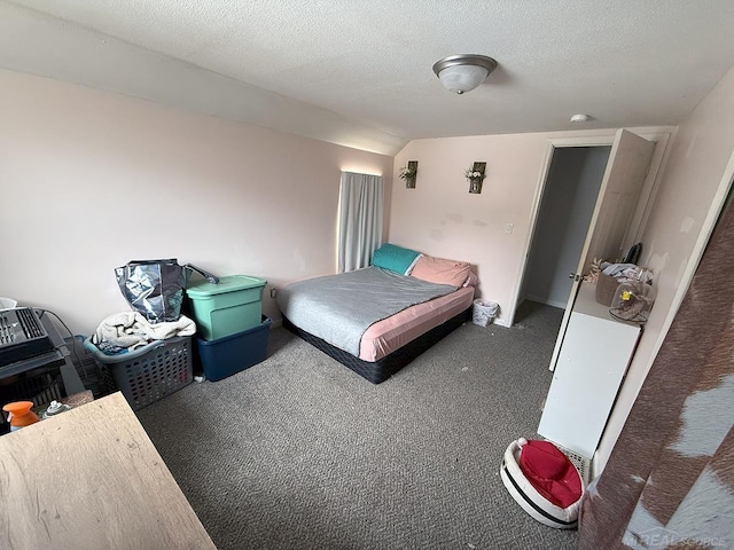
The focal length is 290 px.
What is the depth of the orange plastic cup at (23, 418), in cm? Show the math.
Endpoints: (9, 429), (40, 419)
Real size ≈ 10.4 cm
Apparent size = √((40 − 9)² + (429 − 419)²) = 33 px
Depth = focal length × real size / apparent size = 290 × 10.4 / 33 = 91.4 cm
